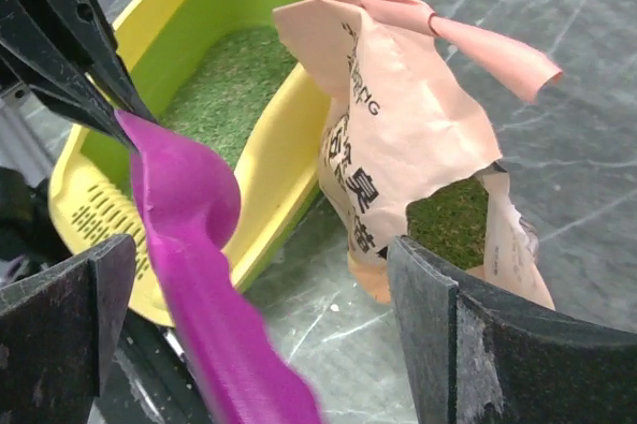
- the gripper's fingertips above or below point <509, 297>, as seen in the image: above
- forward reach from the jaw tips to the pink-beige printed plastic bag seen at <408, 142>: 7.7 cm
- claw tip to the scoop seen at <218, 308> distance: 3.9 cm
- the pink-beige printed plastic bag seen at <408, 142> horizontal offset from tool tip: right by 6.7 cm
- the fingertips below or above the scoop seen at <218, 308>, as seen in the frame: above
